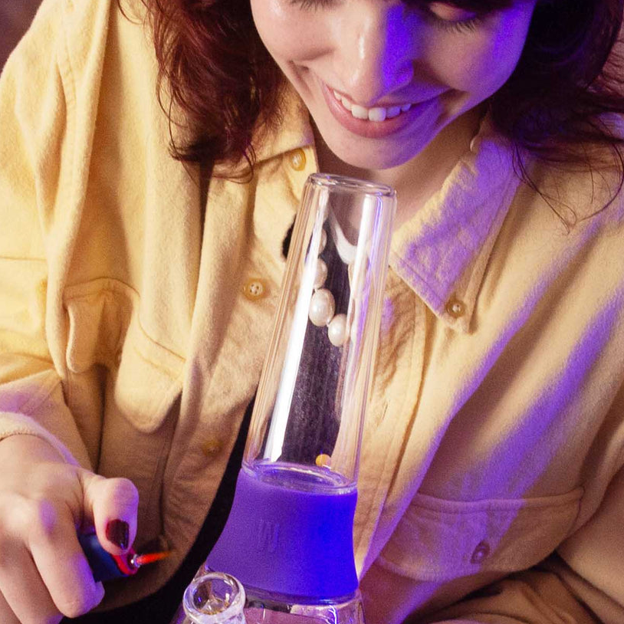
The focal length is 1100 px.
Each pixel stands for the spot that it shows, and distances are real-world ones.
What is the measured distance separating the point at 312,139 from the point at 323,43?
6.7 inches

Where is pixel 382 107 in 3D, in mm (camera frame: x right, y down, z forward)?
(40, -116, 634)

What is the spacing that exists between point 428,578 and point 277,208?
0.99 feet

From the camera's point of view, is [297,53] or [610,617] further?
[610,617]

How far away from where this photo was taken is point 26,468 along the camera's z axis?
67 cm

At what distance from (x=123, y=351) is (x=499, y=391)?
0.99 feet

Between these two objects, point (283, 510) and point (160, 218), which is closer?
point (283, 510)

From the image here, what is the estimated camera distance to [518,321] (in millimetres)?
746

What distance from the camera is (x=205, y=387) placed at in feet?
2.69

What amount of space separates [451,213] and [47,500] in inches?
12.6

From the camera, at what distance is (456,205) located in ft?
2.44

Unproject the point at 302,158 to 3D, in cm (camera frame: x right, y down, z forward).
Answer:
(-1, -11, 79)

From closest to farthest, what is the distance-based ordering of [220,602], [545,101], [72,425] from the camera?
[220,602]
[545,101]
[72,425]

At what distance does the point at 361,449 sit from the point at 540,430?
0.17m

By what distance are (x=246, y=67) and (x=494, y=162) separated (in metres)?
0.19

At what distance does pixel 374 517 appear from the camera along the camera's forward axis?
2.59 ft

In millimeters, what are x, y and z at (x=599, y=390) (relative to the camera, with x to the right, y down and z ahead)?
(199, 55, 766)

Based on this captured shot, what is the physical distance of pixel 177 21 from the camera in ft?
2.46

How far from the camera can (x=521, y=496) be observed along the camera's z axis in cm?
82

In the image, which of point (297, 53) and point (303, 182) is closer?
point (297, 53)

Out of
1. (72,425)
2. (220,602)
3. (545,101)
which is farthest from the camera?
(72,425)

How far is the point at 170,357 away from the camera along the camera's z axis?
0.84 metres

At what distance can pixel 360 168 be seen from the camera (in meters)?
0.79
